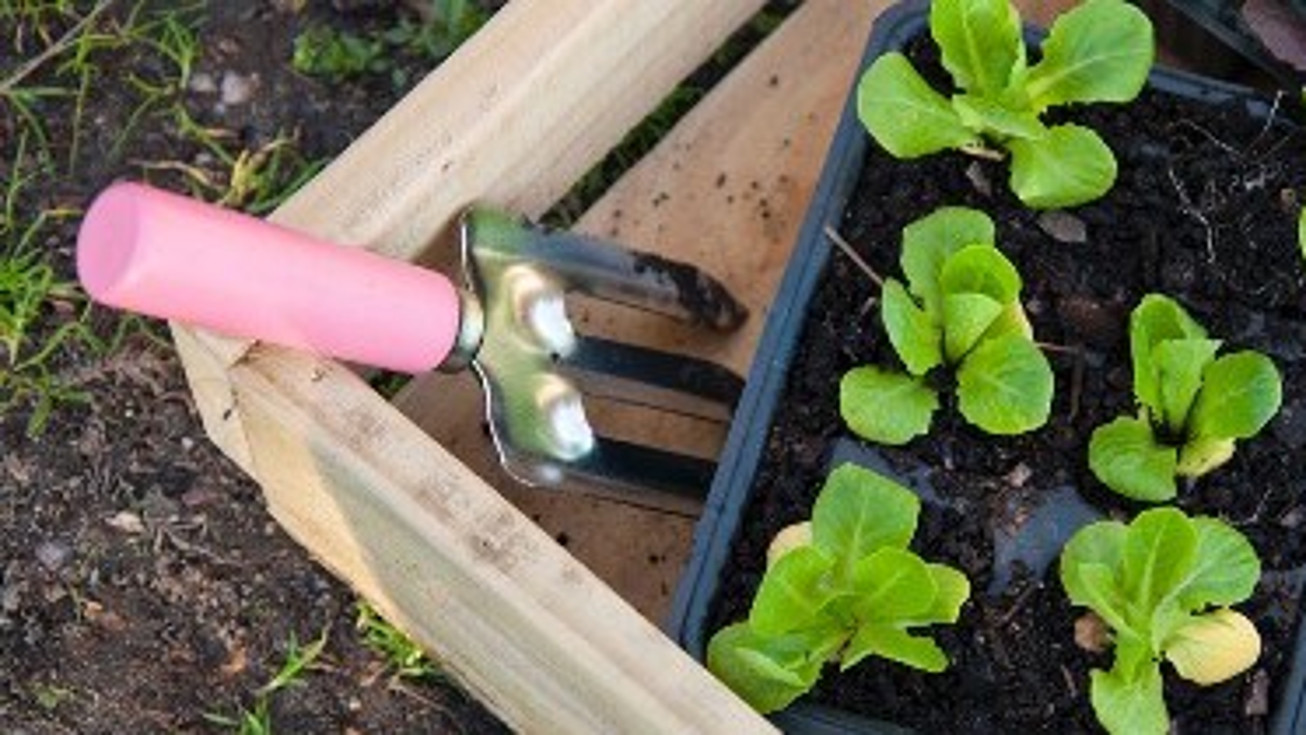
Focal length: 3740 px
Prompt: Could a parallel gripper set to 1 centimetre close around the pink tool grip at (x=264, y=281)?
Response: No.

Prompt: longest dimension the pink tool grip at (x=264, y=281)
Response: 11.7 centimetres.

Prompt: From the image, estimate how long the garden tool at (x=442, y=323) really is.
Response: Roughly 21.8 centimetres.

